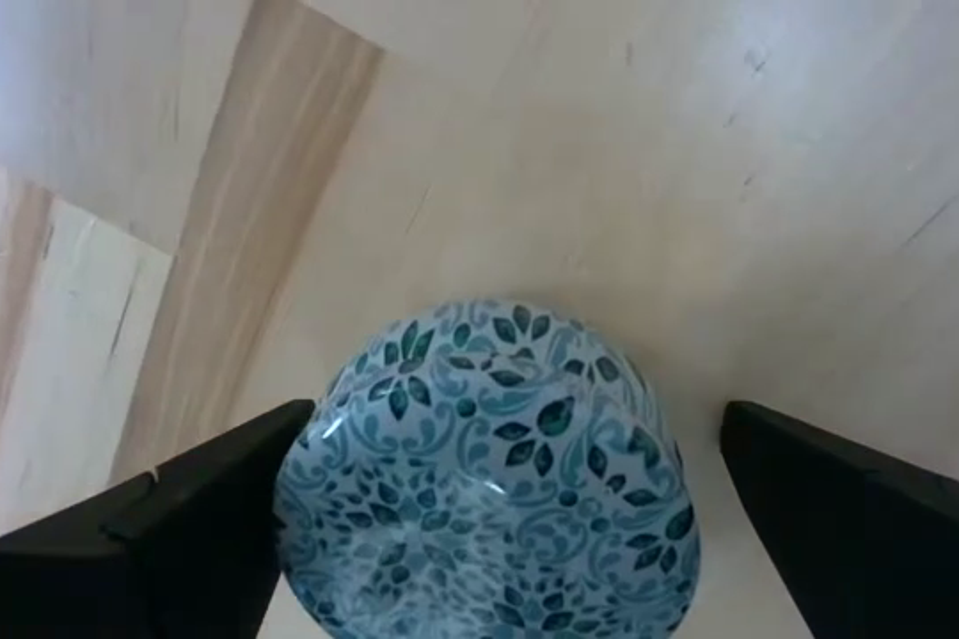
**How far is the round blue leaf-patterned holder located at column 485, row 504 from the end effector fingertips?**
3.5 centimeters

